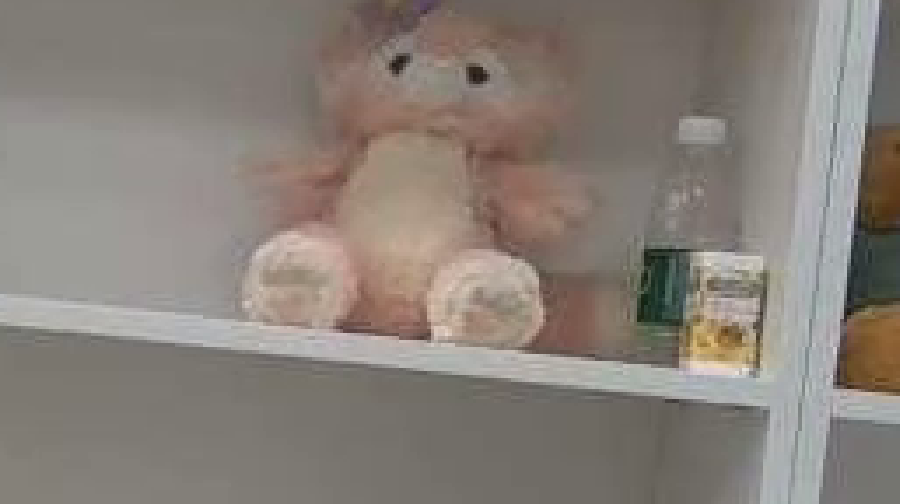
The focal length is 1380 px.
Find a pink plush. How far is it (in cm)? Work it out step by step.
Pixel: (407, 218)
Edges: (322, 149), (589, 207)
Span in pixels = sqrt((589 - 322)**2 + (207 - 149)**2) = 273 px
Physical span ~ 19.6 cm
Depth = focal length * physical span / span in pixels = 1380 * 19.6 / 273 = 99.1 cm
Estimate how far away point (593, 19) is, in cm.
108.1
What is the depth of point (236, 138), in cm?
108.8
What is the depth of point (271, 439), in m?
1.098
